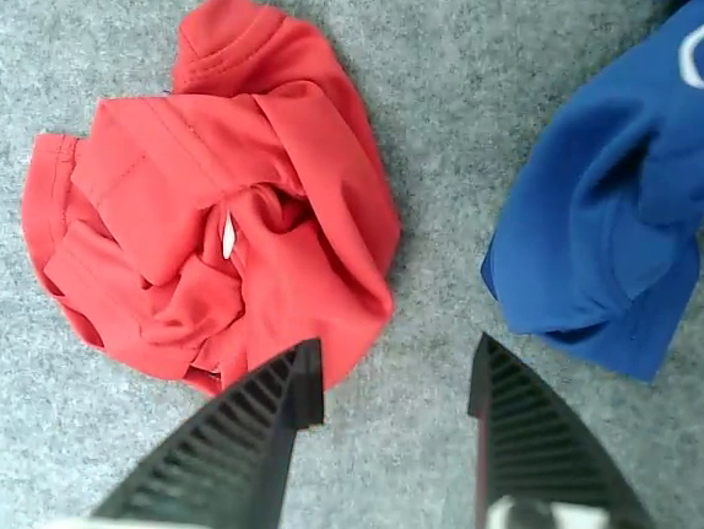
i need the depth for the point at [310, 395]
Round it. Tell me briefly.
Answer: From the lens, the point at [310, 395] is about 0.12 metres away.
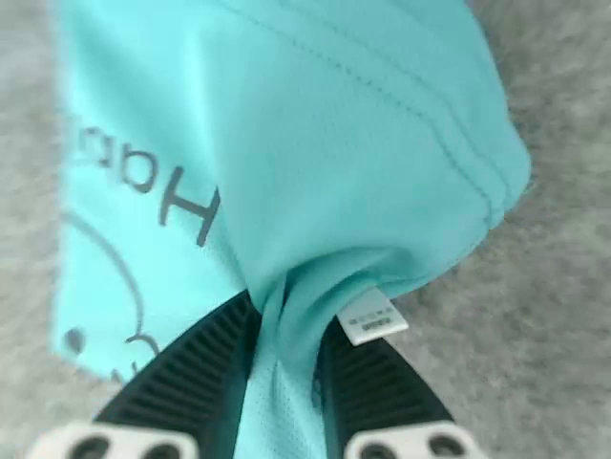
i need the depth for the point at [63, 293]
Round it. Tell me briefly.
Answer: From the lens, the point at [63, 293] is about 0.18 metres away.
